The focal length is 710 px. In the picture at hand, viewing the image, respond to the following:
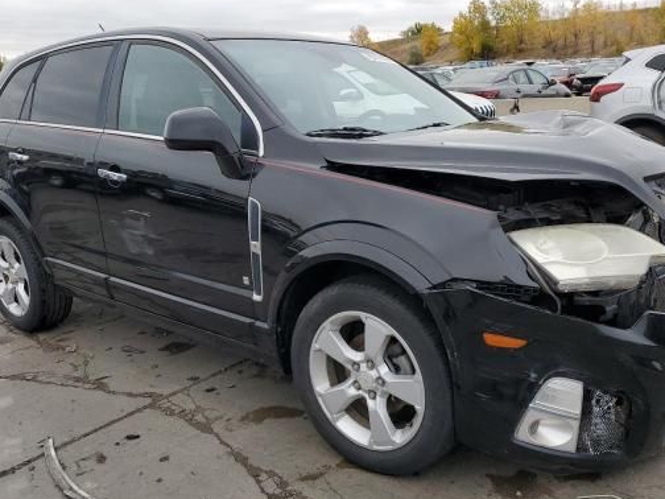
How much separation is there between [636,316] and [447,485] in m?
0.98

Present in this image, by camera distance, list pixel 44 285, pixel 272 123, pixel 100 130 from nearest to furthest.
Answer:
pixel 272 123
pixel 100 130
pixel 44 285

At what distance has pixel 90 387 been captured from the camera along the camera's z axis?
3768 millimetres

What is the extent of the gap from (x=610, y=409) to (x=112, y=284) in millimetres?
2547

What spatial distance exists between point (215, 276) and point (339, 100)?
3.31ft

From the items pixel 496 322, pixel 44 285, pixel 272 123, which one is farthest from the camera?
pixel 44 285

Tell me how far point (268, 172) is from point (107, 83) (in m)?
1.40

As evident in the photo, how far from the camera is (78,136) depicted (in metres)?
3.83

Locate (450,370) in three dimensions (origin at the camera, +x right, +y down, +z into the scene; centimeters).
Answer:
(41, 42, 242)

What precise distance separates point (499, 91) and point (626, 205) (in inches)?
604

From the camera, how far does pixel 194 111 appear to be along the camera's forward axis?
2.86 meters

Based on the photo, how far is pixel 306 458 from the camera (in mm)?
2926

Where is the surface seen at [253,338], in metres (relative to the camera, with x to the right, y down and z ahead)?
(-0.34, 0.38, 3.06)

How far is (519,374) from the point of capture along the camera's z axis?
229 cm

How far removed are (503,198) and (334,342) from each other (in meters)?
0.84

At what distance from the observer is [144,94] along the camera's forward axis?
3.61 metres

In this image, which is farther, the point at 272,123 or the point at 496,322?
the point at 272,123

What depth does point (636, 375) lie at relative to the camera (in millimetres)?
2197

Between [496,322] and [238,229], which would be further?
[238,229]

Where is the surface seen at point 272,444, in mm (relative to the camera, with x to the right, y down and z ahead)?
(-259, 841, 3061)

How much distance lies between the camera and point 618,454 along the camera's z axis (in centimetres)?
233

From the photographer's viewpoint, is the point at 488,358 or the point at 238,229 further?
the point at 238,229

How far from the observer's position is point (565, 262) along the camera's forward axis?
7.52 feet
